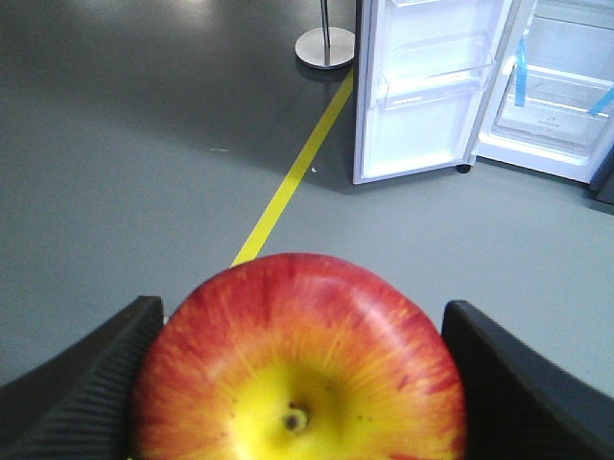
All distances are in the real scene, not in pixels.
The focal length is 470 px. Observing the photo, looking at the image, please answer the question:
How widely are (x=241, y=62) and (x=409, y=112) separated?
0.98 metres

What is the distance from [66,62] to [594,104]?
204.1 cm

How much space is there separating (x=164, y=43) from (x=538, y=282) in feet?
5.88

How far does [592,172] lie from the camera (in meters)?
1.44

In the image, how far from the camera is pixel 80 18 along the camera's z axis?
232.1 cm

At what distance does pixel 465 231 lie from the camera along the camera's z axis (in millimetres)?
1415

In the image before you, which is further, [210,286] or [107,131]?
[107,131]

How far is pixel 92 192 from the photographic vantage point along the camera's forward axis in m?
1.62

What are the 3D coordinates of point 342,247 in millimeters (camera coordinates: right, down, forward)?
(110, 96, 1410)

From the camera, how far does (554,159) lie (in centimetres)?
146.3

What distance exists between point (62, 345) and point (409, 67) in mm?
1167

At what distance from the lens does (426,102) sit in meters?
1.23

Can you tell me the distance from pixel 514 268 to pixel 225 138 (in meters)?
1.06

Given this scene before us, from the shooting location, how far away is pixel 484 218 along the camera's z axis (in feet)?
4.72

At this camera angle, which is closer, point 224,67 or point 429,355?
point 429,355

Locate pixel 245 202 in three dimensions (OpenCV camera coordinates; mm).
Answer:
(-195, -42, 1539)

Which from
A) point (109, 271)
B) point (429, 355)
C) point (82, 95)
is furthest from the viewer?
point (82, 95)

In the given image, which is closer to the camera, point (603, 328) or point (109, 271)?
point (603, 328)

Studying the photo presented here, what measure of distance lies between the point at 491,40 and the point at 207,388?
1.23 metres

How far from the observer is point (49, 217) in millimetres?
1566

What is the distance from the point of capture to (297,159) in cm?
163.9

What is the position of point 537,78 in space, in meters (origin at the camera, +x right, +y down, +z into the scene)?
(0.644, -0.381, 1.319)

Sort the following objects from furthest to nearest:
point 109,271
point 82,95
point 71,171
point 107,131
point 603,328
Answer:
point 82,95 → point 107,131 → point 71,171 → point 109,271 → point 603,328
